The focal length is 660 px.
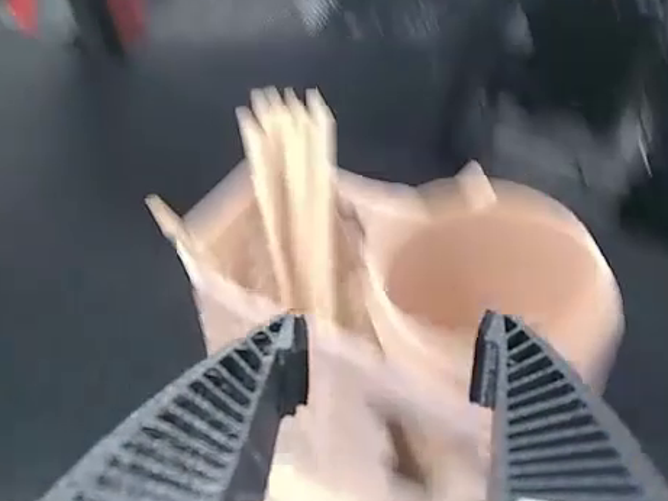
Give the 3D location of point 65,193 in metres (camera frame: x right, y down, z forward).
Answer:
(-0.174, -0.037, 0.432)

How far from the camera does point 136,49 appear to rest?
52.7 cm

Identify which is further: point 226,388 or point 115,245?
point 115,245

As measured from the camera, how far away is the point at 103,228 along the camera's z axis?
0.416m

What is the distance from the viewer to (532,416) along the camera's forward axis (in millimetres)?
96

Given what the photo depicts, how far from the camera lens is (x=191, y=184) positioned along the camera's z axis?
0.440 meters

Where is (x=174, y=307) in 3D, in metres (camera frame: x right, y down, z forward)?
(-0.092, 0.033, 0.384)

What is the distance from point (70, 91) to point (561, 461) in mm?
489

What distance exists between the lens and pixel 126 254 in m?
0.405

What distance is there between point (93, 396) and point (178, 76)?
26.3 centimetres

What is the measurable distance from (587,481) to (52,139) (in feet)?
1.490

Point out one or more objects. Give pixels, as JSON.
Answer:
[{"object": "cup", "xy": [493, 272]}, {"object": "standing chopsticks", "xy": [287, 171]}, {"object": "basket", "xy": [339, 313]}]

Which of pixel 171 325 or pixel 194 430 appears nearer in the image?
pixel 194 430

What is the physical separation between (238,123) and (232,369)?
0.390m

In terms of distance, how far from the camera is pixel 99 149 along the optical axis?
45.7 centimetres

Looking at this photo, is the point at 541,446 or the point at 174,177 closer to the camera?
the point at 541,446

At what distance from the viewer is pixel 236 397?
4.10 inches

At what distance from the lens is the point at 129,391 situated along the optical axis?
1.159 feet
